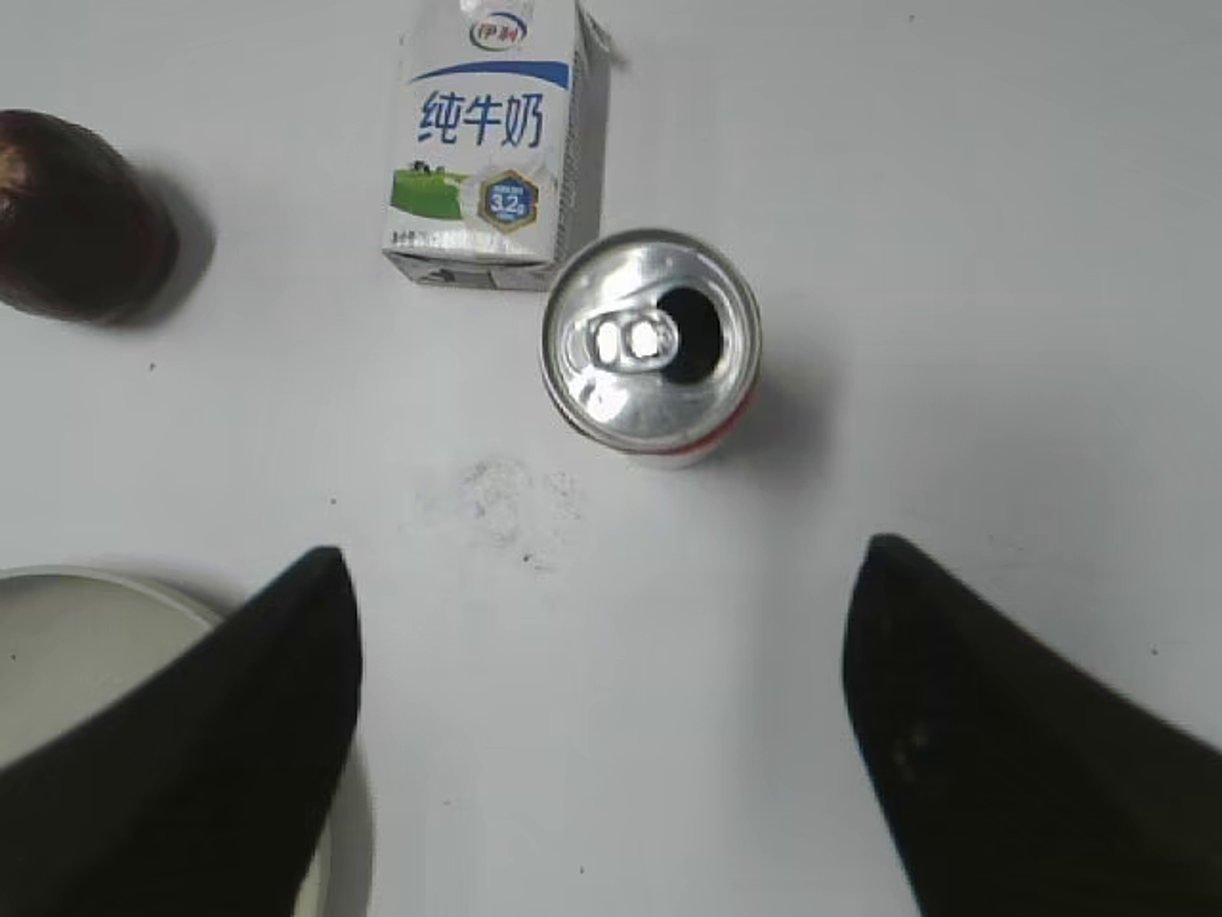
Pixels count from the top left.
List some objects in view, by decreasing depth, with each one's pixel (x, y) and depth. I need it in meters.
white plate: [75, 640], 0.368 m
white milk carton: [489, 96], 0.339 m
dark red apple: [83, 237], 0.331 m
silver soda can: [652, 339], 0.221 m

